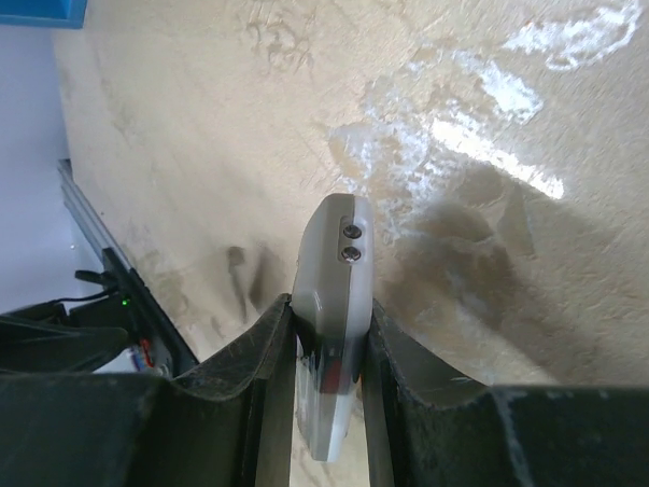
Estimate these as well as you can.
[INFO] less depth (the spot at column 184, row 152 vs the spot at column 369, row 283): The spot at column 369, row 283
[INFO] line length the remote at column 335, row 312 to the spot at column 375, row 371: 1.9 cm
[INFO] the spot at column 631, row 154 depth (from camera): 10.5 cm
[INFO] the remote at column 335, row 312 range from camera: 10.6 cm
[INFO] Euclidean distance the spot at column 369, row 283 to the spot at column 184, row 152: 23.6 cm
